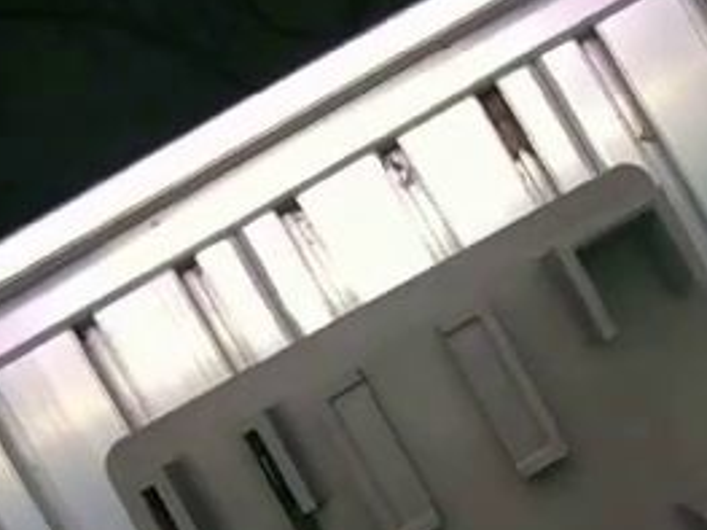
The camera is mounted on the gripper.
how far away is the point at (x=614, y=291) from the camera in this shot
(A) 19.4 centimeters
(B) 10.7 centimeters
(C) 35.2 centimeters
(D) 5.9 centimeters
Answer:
C
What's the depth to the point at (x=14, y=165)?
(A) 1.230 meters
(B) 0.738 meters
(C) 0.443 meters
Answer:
A
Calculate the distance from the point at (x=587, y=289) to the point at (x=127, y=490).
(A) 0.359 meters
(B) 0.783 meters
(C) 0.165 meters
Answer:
C
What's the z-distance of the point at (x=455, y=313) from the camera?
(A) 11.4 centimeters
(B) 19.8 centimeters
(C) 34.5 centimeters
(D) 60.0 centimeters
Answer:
C
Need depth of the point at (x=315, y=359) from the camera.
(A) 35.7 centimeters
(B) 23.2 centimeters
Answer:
A
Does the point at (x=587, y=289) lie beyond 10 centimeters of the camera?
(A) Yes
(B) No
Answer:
A
